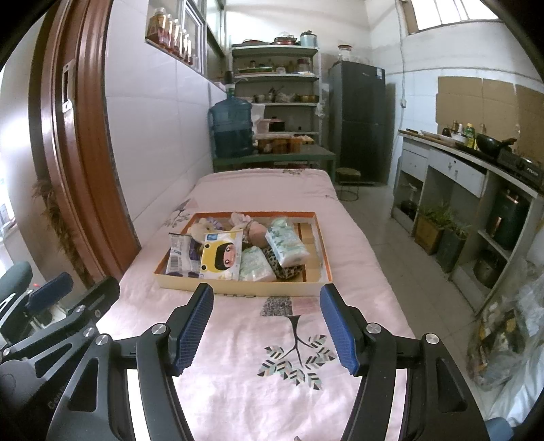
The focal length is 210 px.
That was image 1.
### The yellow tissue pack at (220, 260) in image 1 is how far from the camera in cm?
35.0 cm

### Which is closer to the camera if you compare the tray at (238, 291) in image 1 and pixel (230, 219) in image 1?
the tray at (238, 291) in image 1

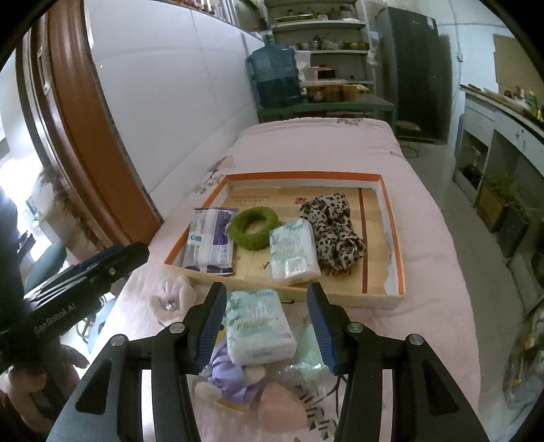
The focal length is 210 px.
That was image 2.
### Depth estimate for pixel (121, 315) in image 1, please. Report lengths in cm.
27.2 cm

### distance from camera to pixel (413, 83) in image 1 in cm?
136.2 cm

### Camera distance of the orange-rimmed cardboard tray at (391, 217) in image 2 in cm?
25.1 cm

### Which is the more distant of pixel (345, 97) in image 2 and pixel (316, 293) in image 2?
pixel (345, 97) in image 2

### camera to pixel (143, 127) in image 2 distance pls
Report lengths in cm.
32.9 cm

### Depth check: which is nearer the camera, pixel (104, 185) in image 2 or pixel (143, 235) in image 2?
pixel (104, 185) in image 2

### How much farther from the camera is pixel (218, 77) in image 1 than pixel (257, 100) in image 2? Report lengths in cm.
71.2 cm

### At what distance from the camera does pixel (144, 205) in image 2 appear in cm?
35.5 cm

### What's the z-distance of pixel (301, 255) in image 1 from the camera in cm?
33.9 cm

